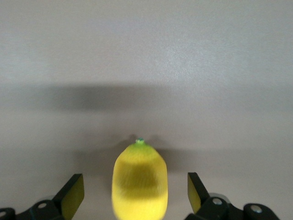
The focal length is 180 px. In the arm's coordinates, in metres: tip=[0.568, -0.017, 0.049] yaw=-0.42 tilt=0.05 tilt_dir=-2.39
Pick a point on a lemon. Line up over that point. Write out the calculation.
Lemon: pixel (139, 184)
Going straight down, the gripper lands at: (135, 175)
Gap right in the image: about 0.004 m
Gap up in the image: about -0.002 m
Image right, in the arm's axes = (cos(yaw), sin(yaw)) = (cos(-0.42), sin(-0.42)) = (0.913, -0.408)
Image up, in the arm's axes = (-sin(yaw), cos(yaw)) = (0.408, 0.913)
Move = gap right * image right + gap up * image up = 0.004 * (0.913, -0.408) + (-0.002) * (0.408, 0.913) = (0.003, -0.003) m
Target = tip + move = (0.568, -0.017) + (0.003, -0.003) = (0.571, -0.020) m
Distance to move = sqrt(0.003^2 + (-0.003)^2) = 0.004 m
Lined up before moving (within 0.02 m)? 0.004 < 0.02, so yes
